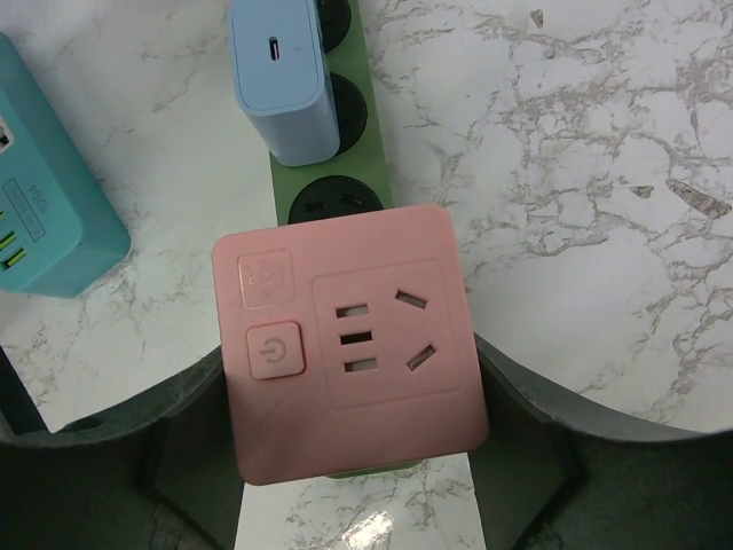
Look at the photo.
Along the camera's viewing axis, the spot at pixel (x=165, y=60) is 23.2 cm out.
Looking through the camera, the spot at pixel (x=261, y=182) is about 21.6 cm away.
The scene depth at the pink plug at (x=349, y=350) is 10.2 cm.
Comparing how far the green strip at (x=376, y=143) and the light blue charger at (x=286, y=80) are from the camera, the farther is the green strip.
The scene depth at the spot at pixel (x=242, y=81) is 13.3 cm.
The vector from the pink plug at (x=349, y=350) to the green strip at (x=376, y=143) has a length of 10.3 cm.
From the viewpoint of this photo, the spot at pixel (x=373, y=163) is 17.6 cm away.
When the spot at pixel (x=305, y=323) and the spot at pixel (x=165, y=501) are compared by distance to the camera, the closer is the spot at pixel (x=165, y=501).
